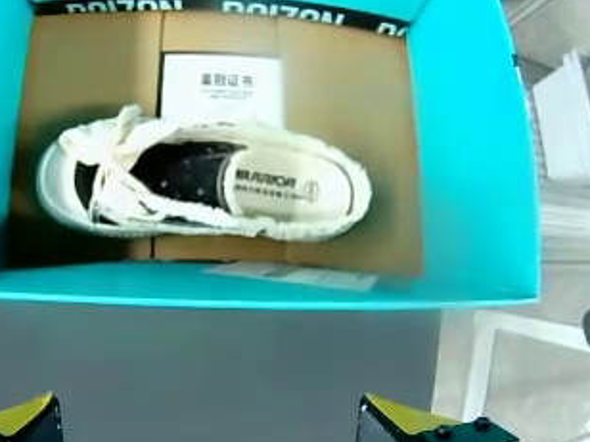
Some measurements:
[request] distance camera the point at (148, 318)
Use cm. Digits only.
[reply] 32.4
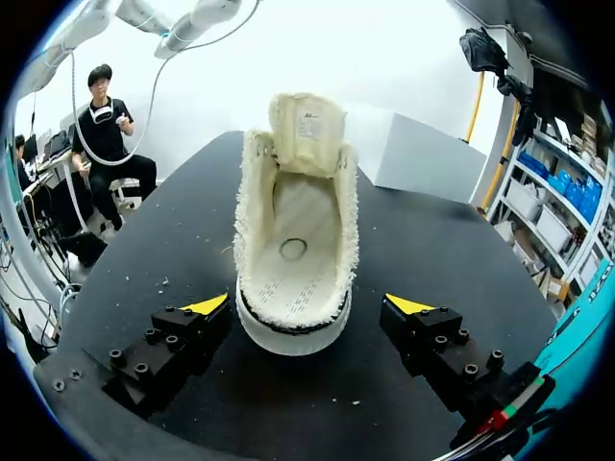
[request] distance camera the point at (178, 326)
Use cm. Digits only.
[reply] 6.0
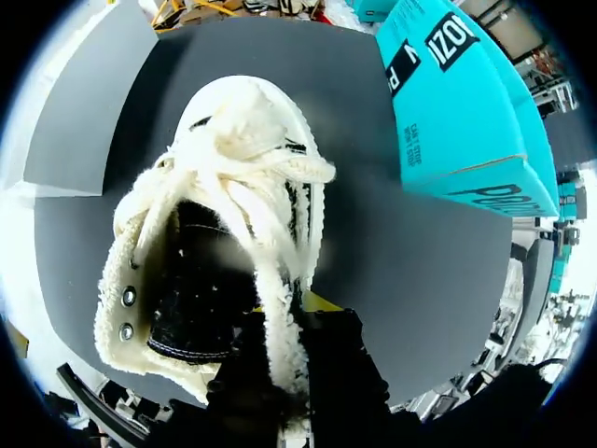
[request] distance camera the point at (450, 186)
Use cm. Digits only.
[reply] 15.7
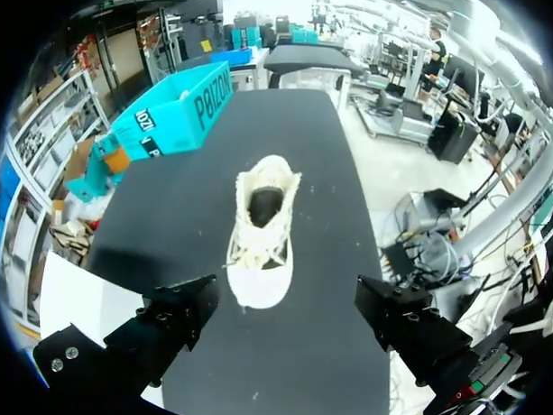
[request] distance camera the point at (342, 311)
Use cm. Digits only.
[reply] 24.6
